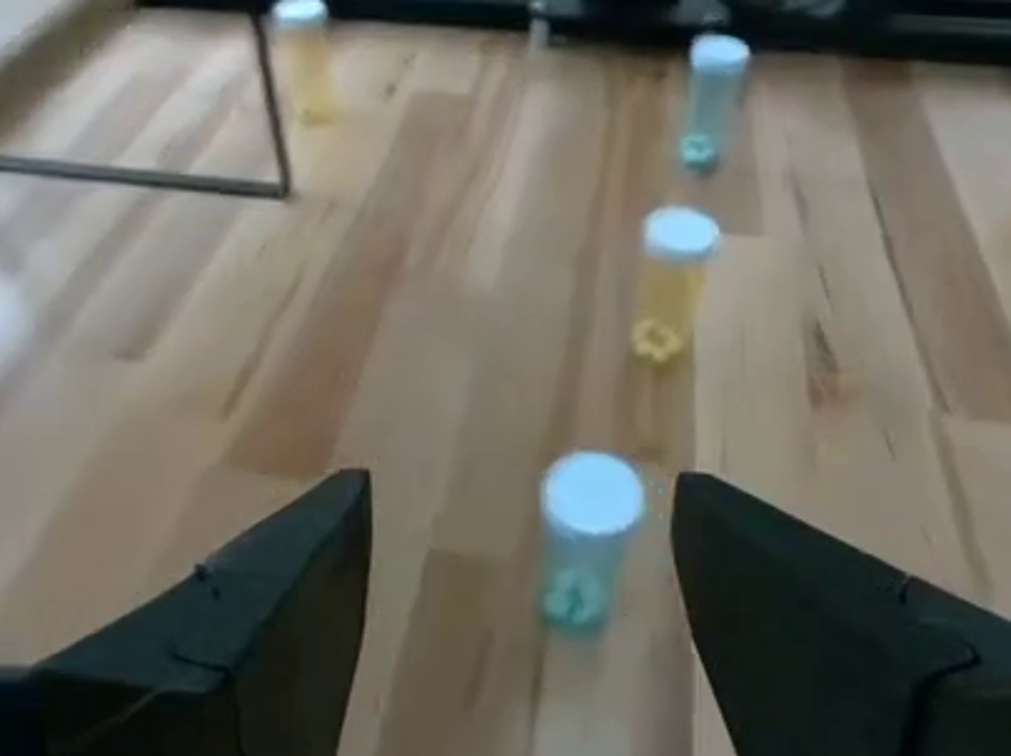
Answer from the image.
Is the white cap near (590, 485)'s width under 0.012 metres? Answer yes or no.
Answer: no
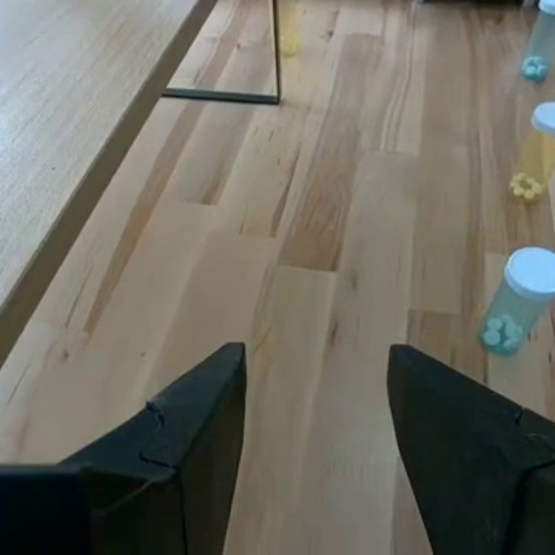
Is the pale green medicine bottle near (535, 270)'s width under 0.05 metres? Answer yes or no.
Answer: yes
